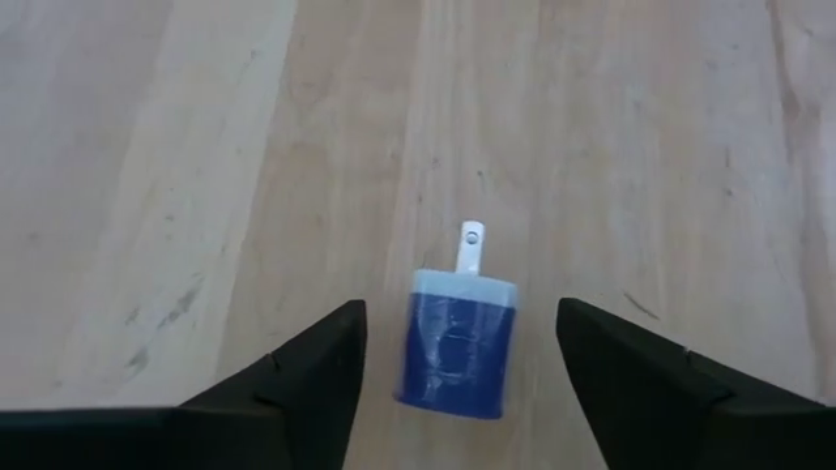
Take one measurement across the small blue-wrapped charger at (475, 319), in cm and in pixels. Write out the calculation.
True span: about 2.6 cm
Edge pixels: (411, 310), (512, 325)
Span in the image = sqrt((512 - 411)^2 + (325 - 310)^2) = 102 px
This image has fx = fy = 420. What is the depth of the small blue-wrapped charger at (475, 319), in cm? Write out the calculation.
Distance = focal length * true span / span in the image = 420 * 2.6 / 102 = 10.7 cm
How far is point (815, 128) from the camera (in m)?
0.158
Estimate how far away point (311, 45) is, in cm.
15.8
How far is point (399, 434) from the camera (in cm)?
12.4
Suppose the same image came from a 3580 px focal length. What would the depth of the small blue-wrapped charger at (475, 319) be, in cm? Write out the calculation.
Distance = focal length * true span / span in the image = 3580 * 2.6 / 102 = 91.3 cm
